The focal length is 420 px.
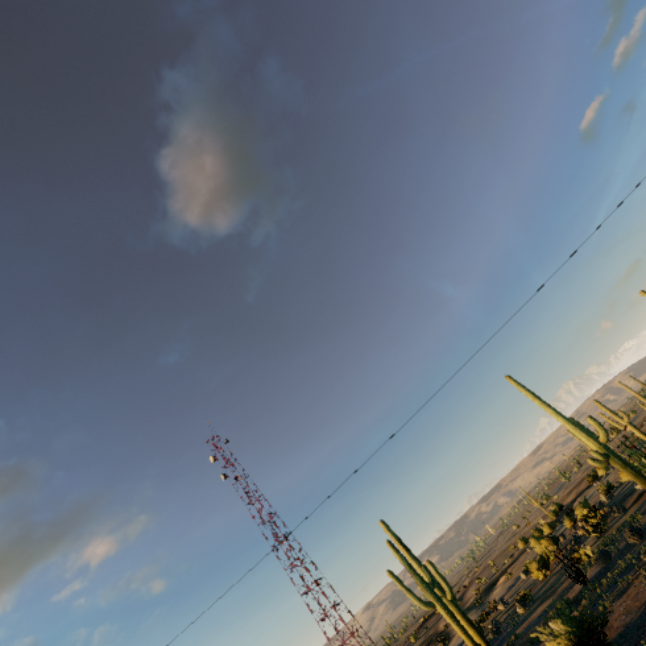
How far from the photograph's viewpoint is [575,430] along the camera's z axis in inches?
997

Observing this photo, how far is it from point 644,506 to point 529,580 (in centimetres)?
1700

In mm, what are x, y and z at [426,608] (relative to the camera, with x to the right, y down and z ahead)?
(6041, 17224, 23960)

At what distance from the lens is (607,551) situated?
22137 millimetres

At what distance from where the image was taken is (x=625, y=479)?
137 ft

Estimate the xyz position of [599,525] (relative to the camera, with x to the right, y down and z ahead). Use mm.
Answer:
(20117, 15233, 30508)

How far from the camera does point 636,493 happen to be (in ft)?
112

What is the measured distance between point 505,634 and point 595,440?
14.0 m

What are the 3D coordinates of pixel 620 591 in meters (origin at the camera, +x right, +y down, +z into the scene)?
(12.30, 11.38, 17.13)

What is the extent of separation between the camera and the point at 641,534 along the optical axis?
837 inches

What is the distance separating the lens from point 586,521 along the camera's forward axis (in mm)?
40604

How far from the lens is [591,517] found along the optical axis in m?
37.0

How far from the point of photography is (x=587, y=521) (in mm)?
40177

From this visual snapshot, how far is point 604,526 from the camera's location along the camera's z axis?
100 ft
